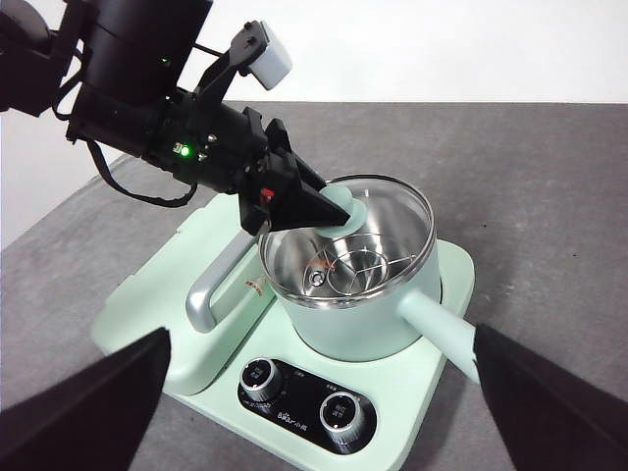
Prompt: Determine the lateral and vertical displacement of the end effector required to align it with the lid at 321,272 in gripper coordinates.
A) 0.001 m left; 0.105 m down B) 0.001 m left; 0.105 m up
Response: A

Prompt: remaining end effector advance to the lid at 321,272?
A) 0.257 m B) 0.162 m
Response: A

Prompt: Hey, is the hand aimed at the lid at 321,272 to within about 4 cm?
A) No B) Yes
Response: A

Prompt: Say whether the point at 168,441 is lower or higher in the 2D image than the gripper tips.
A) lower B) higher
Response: A

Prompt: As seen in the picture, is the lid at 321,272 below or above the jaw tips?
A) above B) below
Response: A

